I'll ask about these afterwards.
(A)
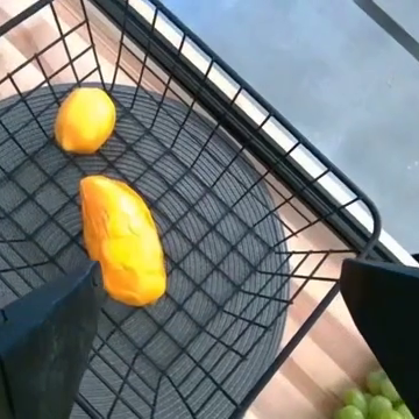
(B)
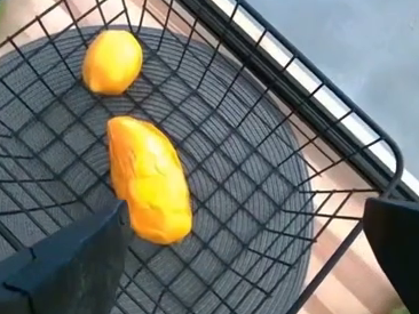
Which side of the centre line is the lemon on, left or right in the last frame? Left.
